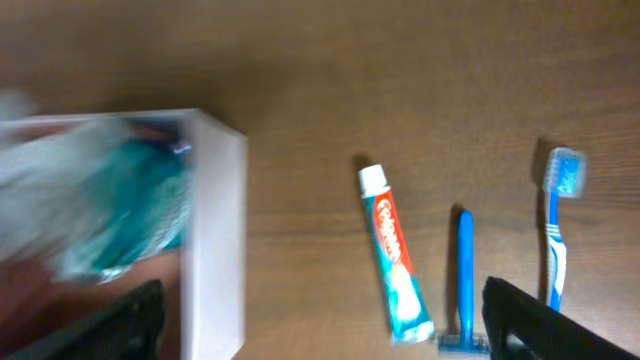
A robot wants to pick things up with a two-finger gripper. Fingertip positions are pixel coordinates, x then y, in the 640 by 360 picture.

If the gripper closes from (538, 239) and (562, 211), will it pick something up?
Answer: No

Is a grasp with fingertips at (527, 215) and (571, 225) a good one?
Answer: Yes

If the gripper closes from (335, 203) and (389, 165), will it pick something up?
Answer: No

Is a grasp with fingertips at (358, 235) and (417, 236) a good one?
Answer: Yes

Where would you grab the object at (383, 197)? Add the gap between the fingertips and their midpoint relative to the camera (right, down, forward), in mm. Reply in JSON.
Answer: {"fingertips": [[364, 257], [420, 247]], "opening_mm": 47, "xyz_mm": [62, 61, 269]}

